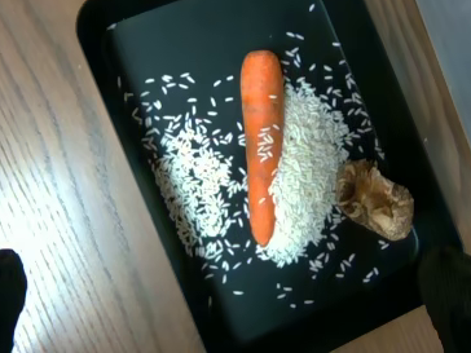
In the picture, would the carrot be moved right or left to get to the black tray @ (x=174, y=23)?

left

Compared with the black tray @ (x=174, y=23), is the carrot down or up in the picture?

down

